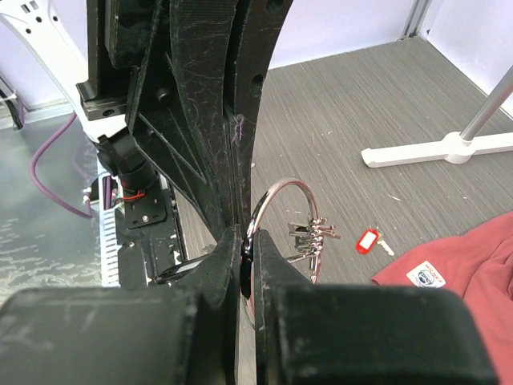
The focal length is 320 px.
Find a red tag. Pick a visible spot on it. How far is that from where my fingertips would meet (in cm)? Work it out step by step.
Where the fingertips would meet: at (247, 234), depth ≈ 14.9 cm
Red tag: at (367, 241), depth ≈ 50.7 cm
Ahead = object depth - fingertip depth = 50.7 - 14.9 = 35.8 cm
Right of the fingertips ≈ 18.8 cm
Down from the fingertips ≈ 5.4 cm
Straight-line distance = √(ahead² + right² + down²) = √(35.8² + 18.8² + 5.4²) = 40.8 cm
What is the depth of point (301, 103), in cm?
69.9
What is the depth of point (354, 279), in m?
0.478
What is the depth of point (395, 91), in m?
0.705
